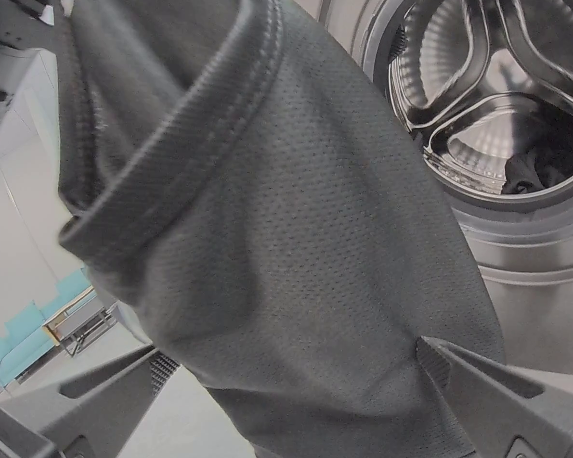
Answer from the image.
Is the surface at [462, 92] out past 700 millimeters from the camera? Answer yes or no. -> No.
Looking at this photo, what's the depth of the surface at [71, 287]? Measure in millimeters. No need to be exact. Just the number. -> 2471
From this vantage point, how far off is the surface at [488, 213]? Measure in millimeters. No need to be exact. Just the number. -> 274
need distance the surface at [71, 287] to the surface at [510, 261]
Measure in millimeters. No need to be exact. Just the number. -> 3725
